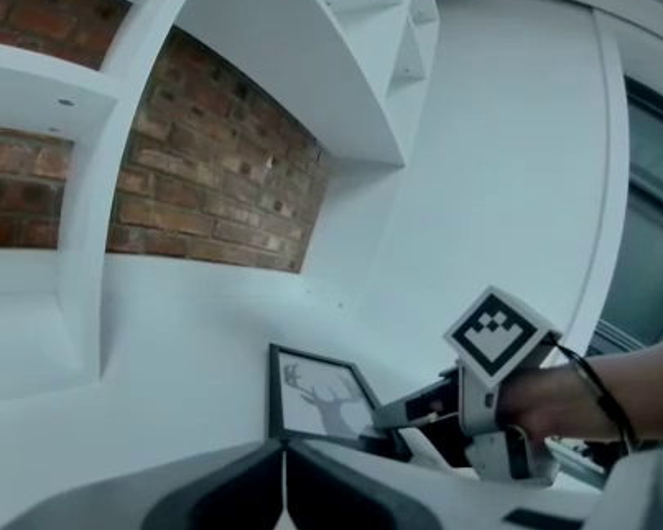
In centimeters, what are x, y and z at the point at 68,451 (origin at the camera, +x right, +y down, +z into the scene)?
(-17.0, 11.5, 7.6)

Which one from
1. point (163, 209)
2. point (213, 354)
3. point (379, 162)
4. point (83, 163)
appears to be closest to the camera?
point (83, 163)

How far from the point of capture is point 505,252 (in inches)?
24.97

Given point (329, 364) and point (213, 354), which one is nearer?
point (213, 354)

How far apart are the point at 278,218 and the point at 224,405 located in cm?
68.3

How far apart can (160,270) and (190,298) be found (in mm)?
87

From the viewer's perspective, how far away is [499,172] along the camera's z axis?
0.661m

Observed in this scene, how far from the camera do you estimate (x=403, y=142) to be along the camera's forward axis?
0.753 meters

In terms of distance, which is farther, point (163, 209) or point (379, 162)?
point (379, 162)

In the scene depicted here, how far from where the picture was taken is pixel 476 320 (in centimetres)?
20.0

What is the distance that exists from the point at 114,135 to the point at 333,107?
0.523 metres

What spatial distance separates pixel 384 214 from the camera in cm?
77.6

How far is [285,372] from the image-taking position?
0.960 ft

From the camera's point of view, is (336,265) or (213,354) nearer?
(213,354)

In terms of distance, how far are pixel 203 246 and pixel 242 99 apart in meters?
0.383

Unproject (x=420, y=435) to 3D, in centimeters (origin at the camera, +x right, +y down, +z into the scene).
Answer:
(12.1, 20.7, 26.5)

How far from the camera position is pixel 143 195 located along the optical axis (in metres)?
0.415

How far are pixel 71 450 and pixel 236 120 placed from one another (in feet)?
2.249

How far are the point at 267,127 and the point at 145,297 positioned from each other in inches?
21.63

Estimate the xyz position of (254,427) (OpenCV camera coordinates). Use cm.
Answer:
(-6.7, 14.6, 18.6)

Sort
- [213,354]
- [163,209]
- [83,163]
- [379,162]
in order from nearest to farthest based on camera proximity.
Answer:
[83,163] < [213,354] < [163,209] < [379,162]

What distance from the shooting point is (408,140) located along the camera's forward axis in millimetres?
752

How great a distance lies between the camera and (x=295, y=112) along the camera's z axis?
0.612 metres
